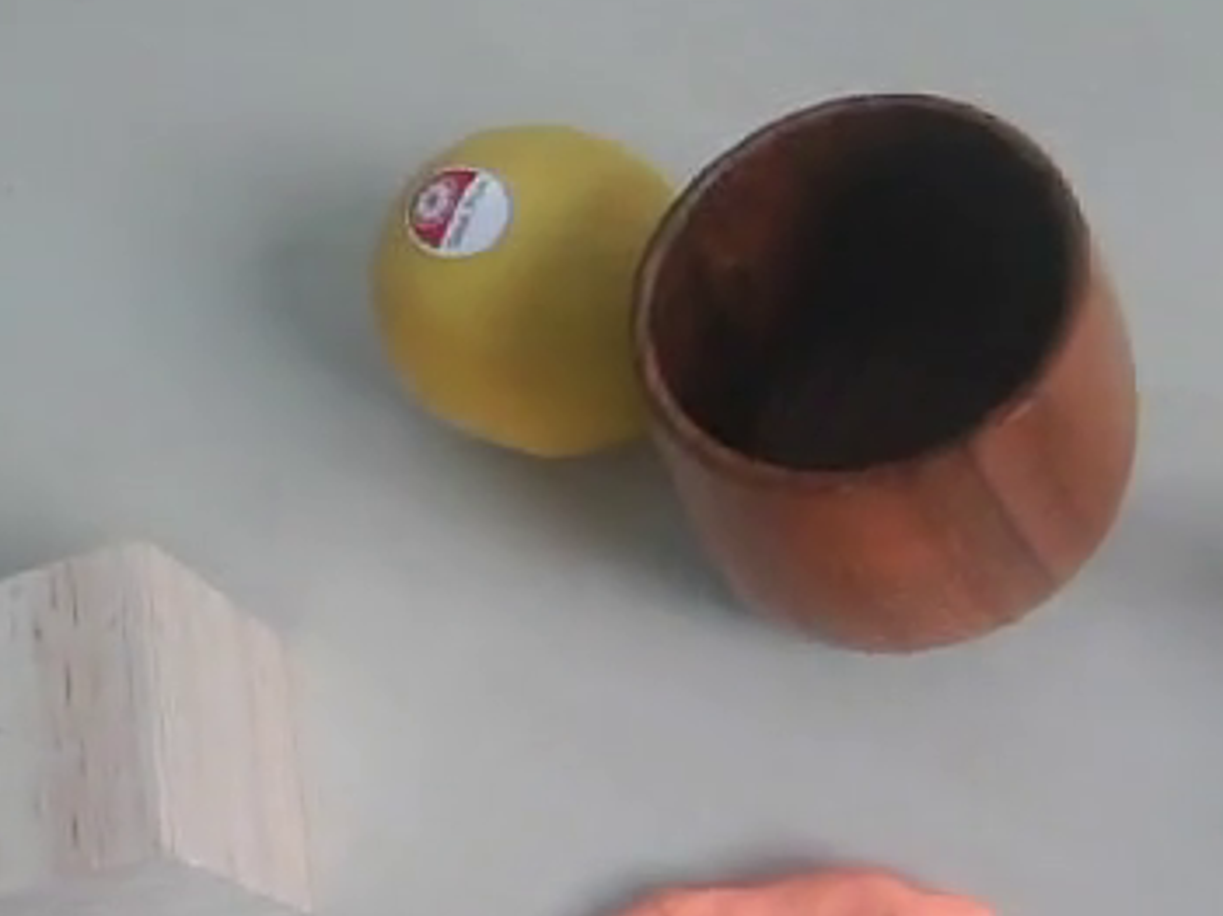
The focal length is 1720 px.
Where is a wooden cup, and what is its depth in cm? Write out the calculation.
Position in the image: (878, 326)
Endpoints: (787, 121), (989, 628)
Size in the image = sqrt((989 - 787)**2 + (628 - 121)**2) = 546 px
True size ~ 8.6 cm
Depth = focal length * true size / size in the image = 1720 * 8.6 / 546 = 27.1 cm
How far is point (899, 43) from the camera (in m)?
0.352
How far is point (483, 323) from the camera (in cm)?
31.2
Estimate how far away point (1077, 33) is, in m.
0.337
